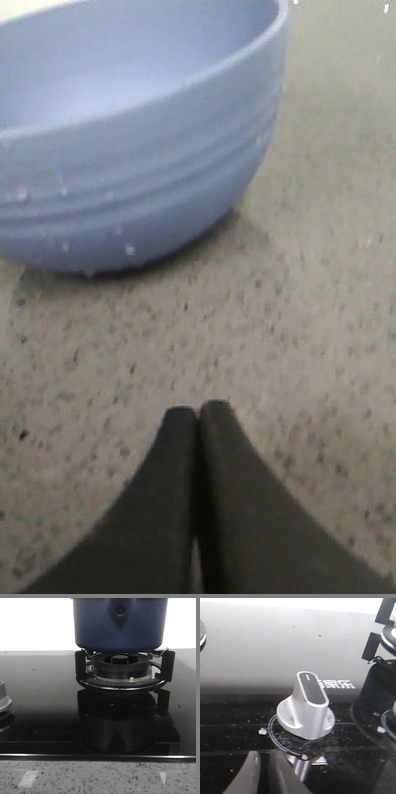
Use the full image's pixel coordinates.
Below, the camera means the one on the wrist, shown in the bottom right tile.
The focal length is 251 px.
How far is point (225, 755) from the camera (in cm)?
16.8
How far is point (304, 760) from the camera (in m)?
0.17
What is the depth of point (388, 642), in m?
0.36
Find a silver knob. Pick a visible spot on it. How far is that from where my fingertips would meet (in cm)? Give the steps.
Where the fingertips would meet: at (265, 769), depth ≈ 11.6 cm
Silver knob: at (307, 714), depth ≈ 16.5 cm
Ahead = object depth − fingertip depth = 16.5 − 11.6 = 4.9 cm
Right of the fingertips ≈ 2.8 cm
Down from the fingertips ≈ -2.2 cm
Straight-line distance = √(ahead² + right² + down²) = √(4.9² + 2.8² + (-2.2)²) = 6.1 cm
